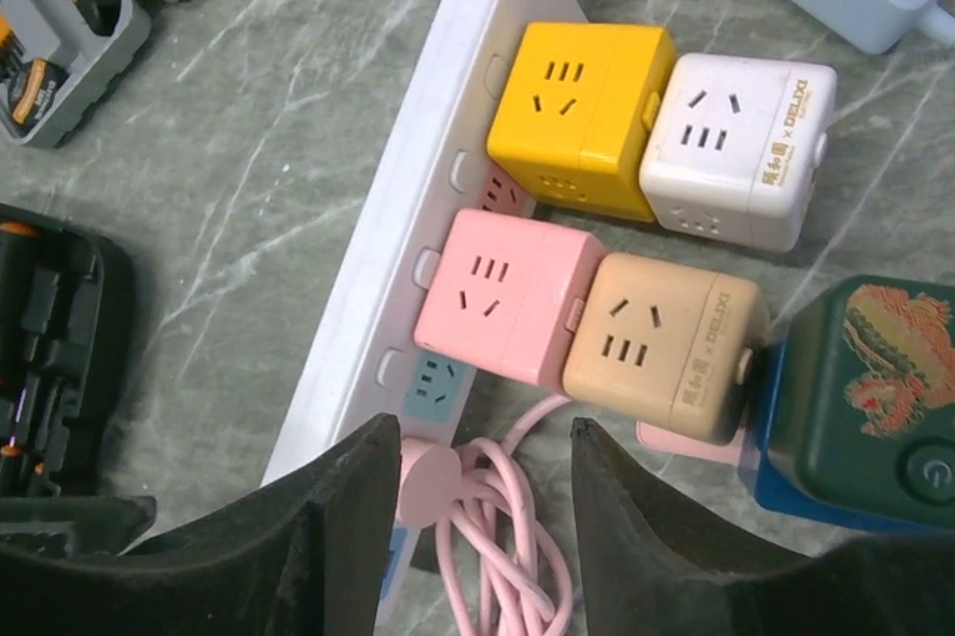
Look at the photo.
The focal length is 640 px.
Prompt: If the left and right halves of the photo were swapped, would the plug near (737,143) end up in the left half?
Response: Yes.

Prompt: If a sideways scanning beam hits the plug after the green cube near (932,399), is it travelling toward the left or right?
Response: Left.

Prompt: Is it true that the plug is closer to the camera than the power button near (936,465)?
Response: No.

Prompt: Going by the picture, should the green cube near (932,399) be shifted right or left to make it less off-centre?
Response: Left.

